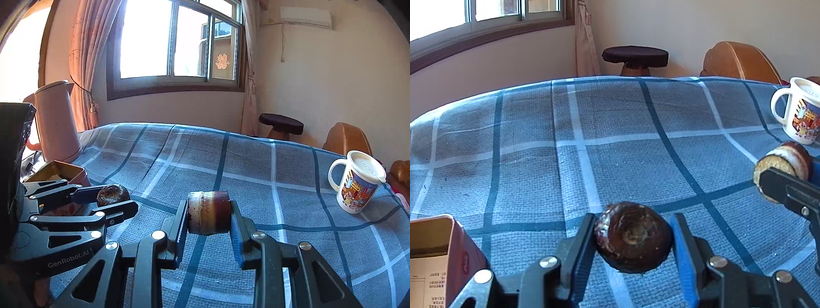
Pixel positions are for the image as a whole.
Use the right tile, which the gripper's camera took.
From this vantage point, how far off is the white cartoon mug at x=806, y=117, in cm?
Somewhere near 29 cm.
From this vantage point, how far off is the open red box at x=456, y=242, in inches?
It's 4 in away.
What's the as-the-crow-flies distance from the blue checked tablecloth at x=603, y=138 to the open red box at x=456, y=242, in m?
It comes to 0.19 m.
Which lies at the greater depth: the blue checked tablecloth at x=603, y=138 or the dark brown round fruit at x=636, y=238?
The blue checked tablecloth, it's more distant.
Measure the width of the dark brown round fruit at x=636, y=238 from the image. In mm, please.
I'd say 37 mm.
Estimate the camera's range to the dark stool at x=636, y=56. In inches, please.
Roughly 69 in from the viewpoint.
